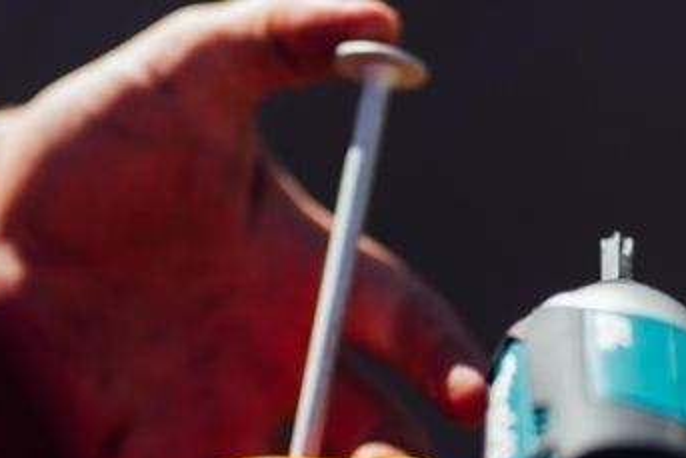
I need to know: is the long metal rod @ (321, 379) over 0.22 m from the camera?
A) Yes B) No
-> A)
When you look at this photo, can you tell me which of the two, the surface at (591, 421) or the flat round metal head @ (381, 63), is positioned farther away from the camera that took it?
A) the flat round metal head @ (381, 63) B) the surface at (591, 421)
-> A)
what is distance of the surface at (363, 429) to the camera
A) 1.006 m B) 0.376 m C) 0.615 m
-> C)
